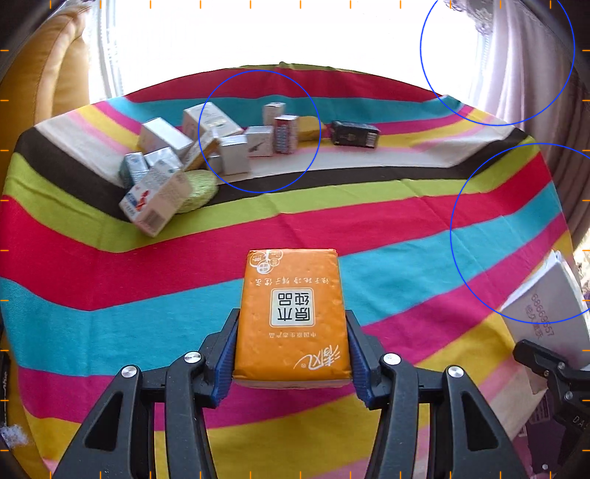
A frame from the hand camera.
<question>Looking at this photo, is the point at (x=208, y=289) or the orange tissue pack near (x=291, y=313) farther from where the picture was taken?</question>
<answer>the point at (x=208, y=289)</answer>
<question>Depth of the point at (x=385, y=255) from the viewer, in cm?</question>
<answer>19.1 cm</answer>
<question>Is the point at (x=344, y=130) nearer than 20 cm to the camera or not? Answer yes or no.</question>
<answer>no</answer>
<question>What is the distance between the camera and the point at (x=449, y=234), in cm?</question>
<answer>21.4 cm</answer>
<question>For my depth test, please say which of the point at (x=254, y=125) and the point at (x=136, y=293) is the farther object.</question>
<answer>the point at (x=254, y=125)</answer>
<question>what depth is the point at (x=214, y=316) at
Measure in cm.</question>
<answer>15.2 cm</answer>
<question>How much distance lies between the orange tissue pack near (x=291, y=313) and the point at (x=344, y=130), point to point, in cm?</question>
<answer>35.2 cm</answer>
